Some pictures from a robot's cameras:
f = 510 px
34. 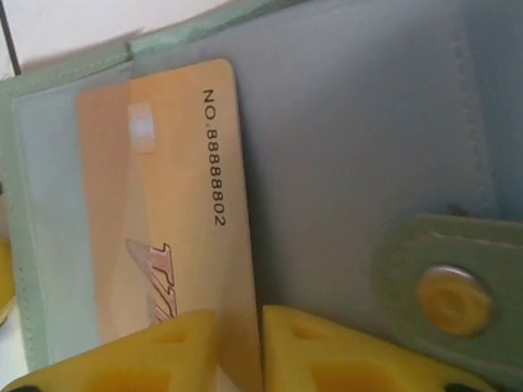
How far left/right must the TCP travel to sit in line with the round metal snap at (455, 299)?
Seen from the wrist camera, the round metal snap at (455, 299) is offset from the fingertips by 2.9 cm to the right.
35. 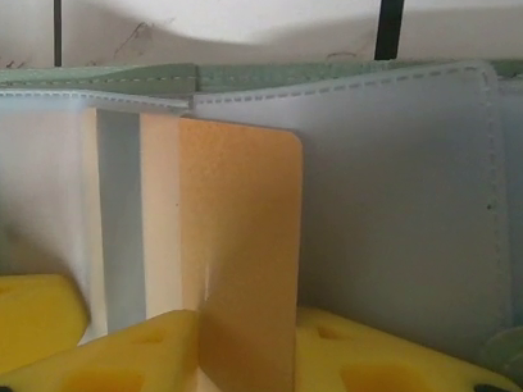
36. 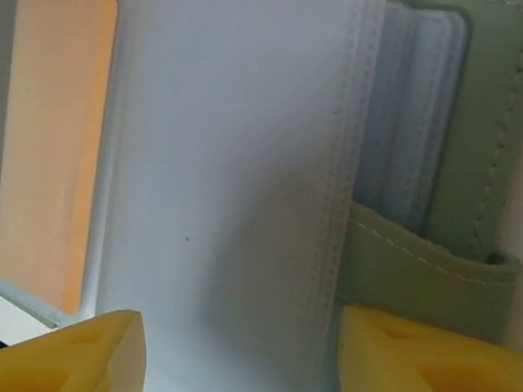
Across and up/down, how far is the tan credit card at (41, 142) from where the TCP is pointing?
In the plane at right angles to the fingers, the tool must move to align with the tan credit card at (41, 142) by 5.3 cm to the left and 1.3 cm up.
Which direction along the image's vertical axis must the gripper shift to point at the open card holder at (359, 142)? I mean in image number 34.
In the wrist camera frame, the gripper points at the open card holder at (359, 142) by going up.
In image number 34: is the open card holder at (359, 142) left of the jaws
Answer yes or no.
no
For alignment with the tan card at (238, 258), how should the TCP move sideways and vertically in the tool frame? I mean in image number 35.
The end effector points straight at the tan card at (238, 258) after shifting 0.1 cm to the left and 1.7 cm up.
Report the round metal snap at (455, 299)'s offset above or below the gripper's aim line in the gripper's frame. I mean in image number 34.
In the gripper frame, the round metal snap at (455, 299)'s up/down displacement from the approach line is 2.3 cm up.
